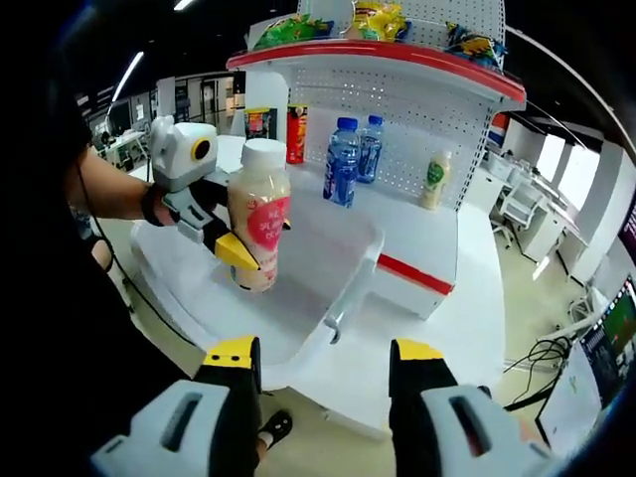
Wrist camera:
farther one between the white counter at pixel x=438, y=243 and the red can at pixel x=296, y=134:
the red can
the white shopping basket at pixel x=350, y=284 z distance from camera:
23.7 cm
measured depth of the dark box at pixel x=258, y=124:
45.8 cm
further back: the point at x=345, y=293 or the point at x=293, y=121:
the point at x=293, y=121
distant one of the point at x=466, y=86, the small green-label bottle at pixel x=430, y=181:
the small green-label bottle at pixel x=430, y=181
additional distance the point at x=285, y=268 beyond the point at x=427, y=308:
9.1 cm
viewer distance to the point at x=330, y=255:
42.6 cm
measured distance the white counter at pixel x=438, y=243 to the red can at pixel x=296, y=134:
53.7 cm
